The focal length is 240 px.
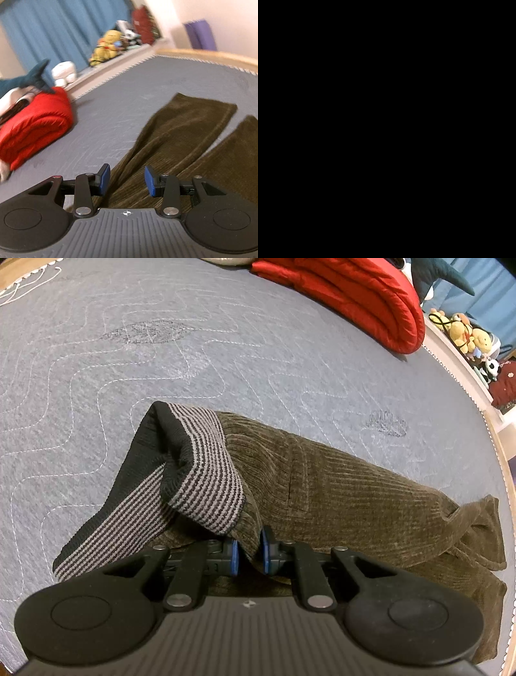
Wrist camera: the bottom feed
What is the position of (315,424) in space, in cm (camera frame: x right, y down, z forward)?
(9.0, -6.9, 32.1)

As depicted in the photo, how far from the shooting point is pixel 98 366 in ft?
0.819

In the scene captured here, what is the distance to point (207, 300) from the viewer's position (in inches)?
15.75

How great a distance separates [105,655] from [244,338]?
1.407 feet

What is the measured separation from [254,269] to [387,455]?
2.300 feet

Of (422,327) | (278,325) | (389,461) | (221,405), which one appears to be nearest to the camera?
(221,405)

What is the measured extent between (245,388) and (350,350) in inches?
14.11

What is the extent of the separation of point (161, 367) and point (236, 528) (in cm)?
26.3

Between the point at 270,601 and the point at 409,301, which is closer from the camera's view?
the point at 270,601

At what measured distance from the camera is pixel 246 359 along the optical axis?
0.339m

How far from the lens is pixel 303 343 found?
16.68 inches

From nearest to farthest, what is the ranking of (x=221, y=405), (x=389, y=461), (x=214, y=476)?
(x=214, y=476)
(x=221, y=405)
(x=389, y=461)

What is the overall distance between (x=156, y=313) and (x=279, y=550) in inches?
16.92

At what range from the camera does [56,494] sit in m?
0.175

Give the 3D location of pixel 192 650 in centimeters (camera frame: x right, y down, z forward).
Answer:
(-1.3, 3.9, 4.2)

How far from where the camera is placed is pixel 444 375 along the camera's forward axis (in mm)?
868

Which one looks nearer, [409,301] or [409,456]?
[409,456]

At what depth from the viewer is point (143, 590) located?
63 mm

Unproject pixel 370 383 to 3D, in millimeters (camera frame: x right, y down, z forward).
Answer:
(260, -196, 448)

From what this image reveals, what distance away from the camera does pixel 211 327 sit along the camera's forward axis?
35.3cm

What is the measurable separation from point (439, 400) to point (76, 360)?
0.995 m

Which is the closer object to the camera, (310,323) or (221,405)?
(221,405)

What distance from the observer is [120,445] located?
0.718ft
